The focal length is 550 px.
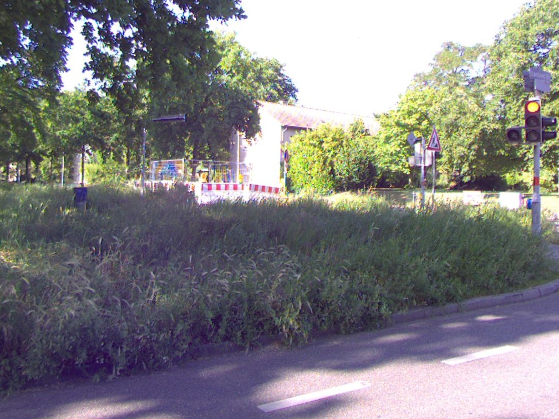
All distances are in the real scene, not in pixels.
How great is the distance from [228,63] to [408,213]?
2315 cm

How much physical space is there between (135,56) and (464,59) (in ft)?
175

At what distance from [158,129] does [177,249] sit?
25802 millimetres

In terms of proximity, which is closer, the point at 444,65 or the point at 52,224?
the point at 52,224

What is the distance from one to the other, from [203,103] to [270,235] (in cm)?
2599

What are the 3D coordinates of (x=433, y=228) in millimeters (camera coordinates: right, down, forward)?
(2237, 253, 8353)

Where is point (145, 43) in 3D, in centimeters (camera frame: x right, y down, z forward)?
(-165, -196, 648)

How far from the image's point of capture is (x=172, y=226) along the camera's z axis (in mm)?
8106

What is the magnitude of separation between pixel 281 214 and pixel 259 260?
199 centimetres

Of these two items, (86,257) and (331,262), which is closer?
(86,257)

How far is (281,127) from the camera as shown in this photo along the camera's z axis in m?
58.5

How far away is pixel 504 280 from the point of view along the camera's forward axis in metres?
8.14

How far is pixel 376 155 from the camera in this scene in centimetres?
4236

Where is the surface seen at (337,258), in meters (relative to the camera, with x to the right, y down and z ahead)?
(0.71, 0.59, 7.06)

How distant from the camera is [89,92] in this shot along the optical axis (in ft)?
24.6

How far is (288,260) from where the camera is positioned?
6635 mm

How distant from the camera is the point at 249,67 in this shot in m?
31.4

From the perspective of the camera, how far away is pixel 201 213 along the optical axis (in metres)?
8.81

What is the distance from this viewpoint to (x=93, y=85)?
7.38 metres

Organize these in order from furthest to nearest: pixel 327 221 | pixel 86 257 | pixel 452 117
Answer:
pixel 452 117, pixel 327 221, pixel 86 257

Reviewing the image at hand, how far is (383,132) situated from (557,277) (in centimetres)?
3454

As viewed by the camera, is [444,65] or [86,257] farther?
[444,65]

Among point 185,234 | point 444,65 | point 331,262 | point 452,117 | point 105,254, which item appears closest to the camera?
point 105,254
